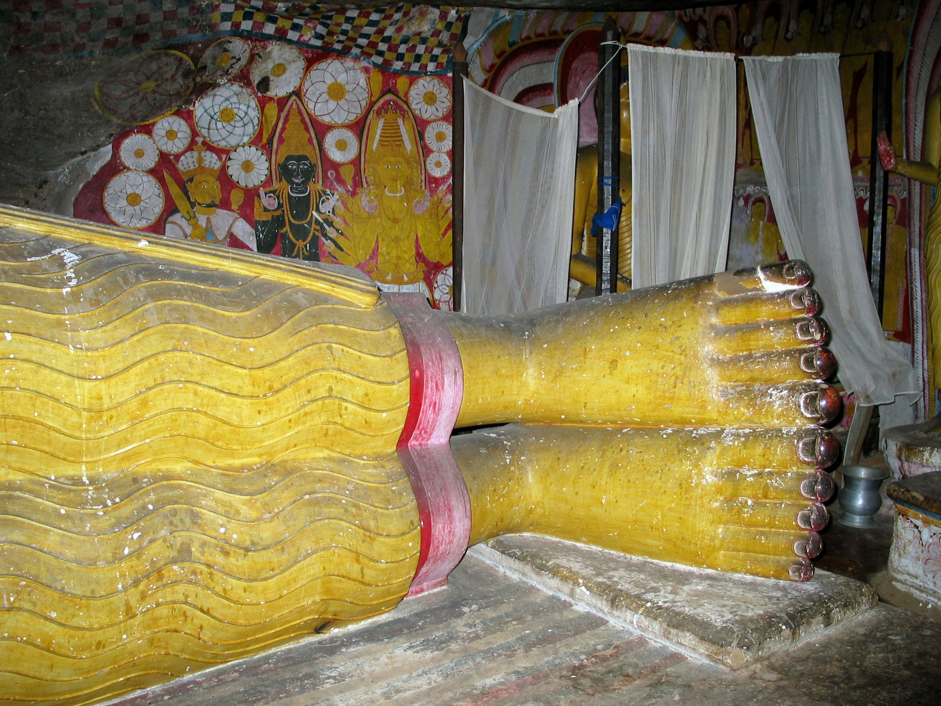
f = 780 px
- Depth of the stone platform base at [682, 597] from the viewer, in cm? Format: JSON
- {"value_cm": 219}
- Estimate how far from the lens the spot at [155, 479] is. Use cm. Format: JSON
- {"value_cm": 196}
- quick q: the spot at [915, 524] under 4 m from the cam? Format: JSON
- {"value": true}
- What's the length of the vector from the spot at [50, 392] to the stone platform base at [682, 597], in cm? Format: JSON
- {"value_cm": 173}
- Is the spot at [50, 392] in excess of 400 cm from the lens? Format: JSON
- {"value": false}
